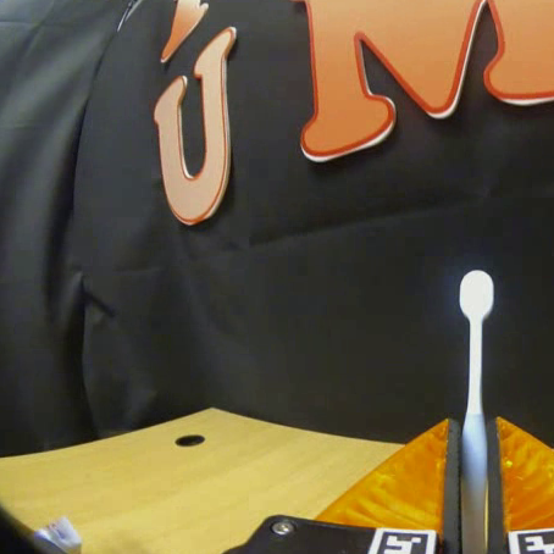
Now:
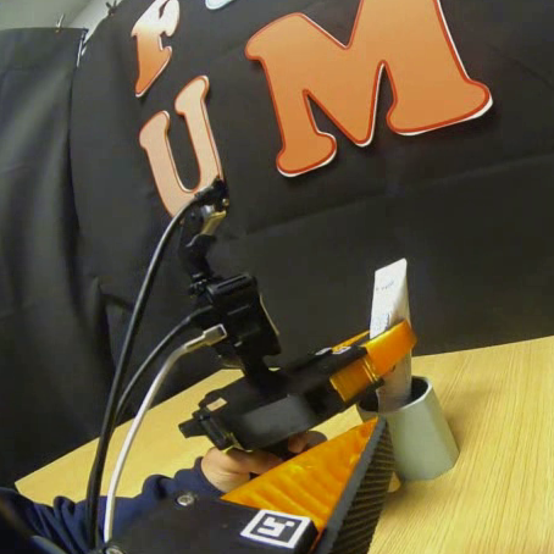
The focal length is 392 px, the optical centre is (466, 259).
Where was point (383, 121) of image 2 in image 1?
[478, 79]
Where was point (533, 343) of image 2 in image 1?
out of view
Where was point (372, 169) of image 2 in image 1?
[452, 157]
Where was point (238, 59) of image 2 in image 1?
[278, 5]
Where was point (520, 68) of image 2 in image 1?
out of view
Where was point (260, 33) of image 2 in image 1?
out of view
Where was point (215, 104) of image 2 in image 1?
[238, 62]
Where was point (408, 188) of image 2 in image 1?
[509, 193]
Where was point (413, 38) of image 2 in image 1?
out of view
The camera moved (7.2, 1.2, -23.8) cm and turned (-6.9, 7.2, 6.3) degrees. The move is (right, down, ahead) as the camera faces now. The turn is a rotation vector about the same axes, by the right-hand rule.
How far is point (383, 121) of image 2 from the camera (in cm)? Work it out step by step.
In image 1: (478, 79)
Lens distortion: too large to triangulate
Depth by eye ≈ 52.9 cm
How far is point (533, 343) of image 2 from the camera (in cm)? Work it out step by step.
In image 1: out of view, so can't triangulate
Depth by eye ≈ 60.0 cm
